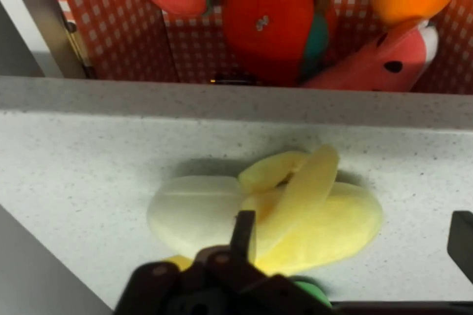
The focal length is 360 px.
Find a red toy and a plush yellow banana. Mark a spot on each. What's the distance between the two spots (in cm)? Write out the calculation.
Red toy: at (385, 67), depth ≈ 23.7 cm
Plush yellow banana: at (318, 213), depth ≈ 18.7 cm
Difference across the image ≈ 10.4 cm
Depth difference = 23.7 - 18.7 = 5.0 cm
Straight-line distance = √(difference across the image² + depth difference²) = √(10.4² + 5.0²) = 11.5 cm
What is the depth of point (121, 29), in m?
0.25
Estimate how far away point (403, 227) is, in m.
0.25
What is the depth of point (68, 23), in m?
0.21
